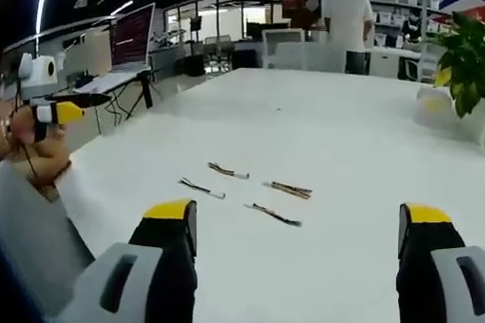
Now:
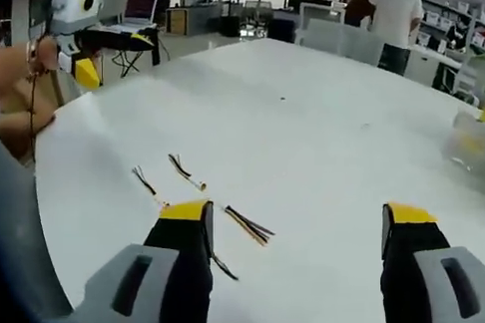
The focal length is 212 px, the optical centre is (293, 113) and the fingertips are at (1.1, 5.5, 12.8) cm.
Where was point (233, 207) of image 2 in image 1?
[277, 182]
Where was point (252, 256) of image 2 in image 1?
[303, 207]
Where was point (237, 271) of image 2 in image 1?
[296, 219]
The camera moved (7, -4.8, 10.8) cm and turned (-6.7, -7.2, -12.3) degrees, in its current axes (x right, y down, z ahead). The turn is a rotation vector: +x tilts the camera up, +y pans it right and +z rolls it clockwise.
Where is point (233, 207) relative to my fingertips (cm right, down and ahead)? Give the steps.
Match in image 1: (277, 182)
Lens distortion: too large to triangulate
Estimated depth: about 24.3 cm
Right of the camera: about -7.7 cm
Down from the camera: about 12.0 cm
Offset = (right, down, depth) - fingertips = (-7.7, 12.0, 24.3) - (1.1, 5.5, 12.8) = (-8.8, 6.5, 11.5) cm
Would closing now pinch that exact spot? no
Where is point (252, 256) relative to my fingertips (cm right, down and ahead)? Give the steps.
Match in image 1: (303, 207)
Lens distortion: too large to triangulate
Estimated depth: about 18.9 cm
Right of the camera: about -4.4 cm
Down from the camera: about 15.6 cm
Offset = (right, down, depth) - fingertips = (-4.4, 15.6, 18.9) - (1.1, 5.5, 12.8) = (-5.5, 10.1, 6.1) cm
Would closing now pinch that exact spot? no
